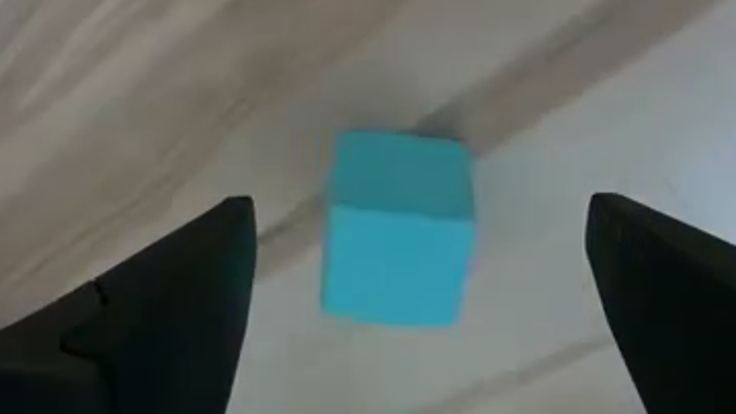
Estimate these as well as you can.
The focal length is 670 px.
> Along the tool's pointing axis, how far past the tip is the blue block seen at [398, 228]?
22 millimetres
> With depth held fixed, what translation aligns the gripper with the blue block seen at [398, 228]?
2 millimetres to the left; 13 millimetres down
